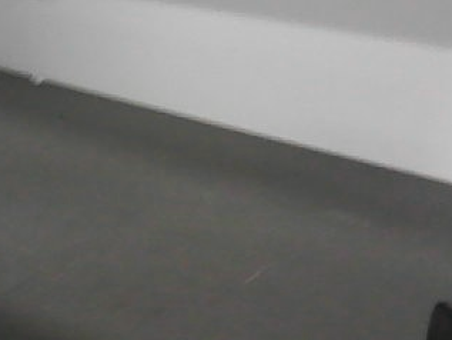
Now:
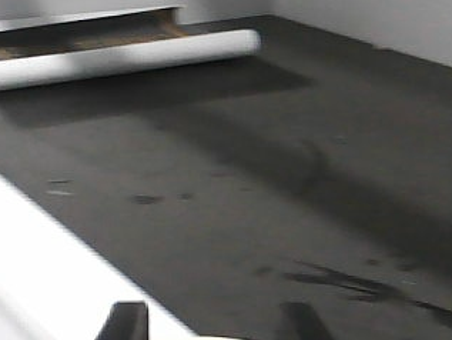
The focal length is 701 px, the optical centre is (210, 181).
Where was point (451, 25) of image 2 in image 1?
[106, 53]
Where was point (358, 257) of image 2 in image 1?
out of view
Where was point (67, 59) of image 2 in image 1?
out of view
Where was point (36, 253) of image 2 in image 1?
out of view
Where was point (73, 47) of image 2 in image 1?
out of view
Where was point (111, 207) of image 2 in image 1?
out of view
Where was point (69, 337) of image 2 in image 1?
out of view
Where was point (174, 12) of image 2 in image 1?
out of view
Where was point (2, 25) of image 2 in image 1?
out of view
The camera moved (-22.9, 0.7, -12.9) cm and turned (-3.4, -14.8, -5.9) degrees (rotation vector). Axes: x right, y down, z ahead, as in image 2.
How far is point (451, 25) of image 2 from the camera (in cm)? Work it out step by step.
In image 1: (106, 53)
Lens distortion: small
Without the rotation = (106, 53) rotated by (3.4, 14.8, 5.9) degrees = (304, 9)
Disparity in x = 304 - 451 = -147 px
Pixels from centre = 304 - 210 = 94 px
Depth = (focal length × move right - pixels from centre × move ahead) / disparity = (701 × (-22.9) - 94 × (-12.9)) / (-147) = (-16052.9 - (-1212.6)) / (-147) = -14840.3 / (-147) = 101.0 cm
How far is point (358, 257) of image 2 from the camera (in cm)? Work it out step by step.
In image 1: out of view, so can't triangulate
Depth by eye ≈ 53.4 cm
